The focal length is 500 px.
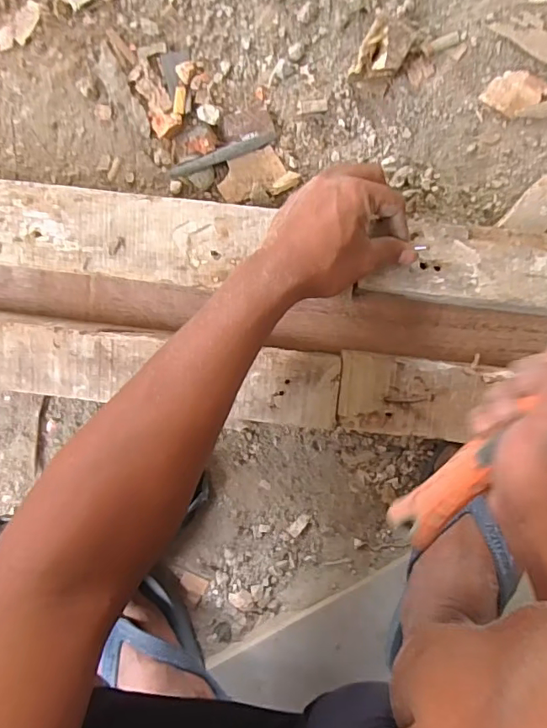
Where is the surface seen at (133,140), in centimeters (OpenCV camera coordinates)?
(-13.5, -21.5, 47.8)

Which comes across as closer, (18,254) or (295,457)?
(18,254)

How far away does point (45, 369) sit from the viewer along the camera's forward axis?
0.447 metres

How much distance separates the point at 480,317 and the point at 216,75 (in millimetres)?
336

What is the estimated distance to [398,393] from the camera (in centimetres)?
43.1

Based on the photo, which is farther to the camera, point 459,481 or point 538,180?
point 538,180

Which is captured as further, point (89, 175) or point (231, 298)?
point (89, 175)

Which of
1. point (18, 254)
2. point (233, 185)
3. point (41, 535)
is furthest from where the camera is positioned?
point (233, 185)

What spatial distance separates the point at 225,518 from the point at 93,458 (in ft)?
0.967

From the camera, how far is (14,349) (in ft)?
1.453

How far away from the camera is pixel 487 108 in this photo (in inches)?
17.98

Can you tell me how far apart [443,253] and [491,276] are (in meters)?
0.043

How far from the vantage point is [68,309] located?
490mm

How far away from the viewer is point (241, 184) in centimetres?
47.6

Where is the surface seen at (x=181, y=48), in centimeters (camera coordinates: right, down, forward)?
(-8.6, -29.4, 46.3)

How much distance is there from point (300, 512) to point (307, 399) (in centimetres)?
14.7

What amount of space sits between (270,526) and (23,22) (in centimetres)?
54.7

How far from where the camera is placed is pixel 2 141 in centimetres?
48.1

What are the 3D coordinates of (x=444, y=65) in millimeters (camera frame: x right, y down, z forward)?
(157, -274, 456)

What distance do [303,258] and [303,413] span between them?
6.07 inches

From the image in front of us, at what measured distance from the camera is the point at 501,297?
0.408m

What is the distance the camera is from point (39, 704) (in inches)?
7.87

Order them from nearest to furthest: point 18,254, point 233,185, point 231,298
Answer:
point 231,298, point 18,254, point 233,185
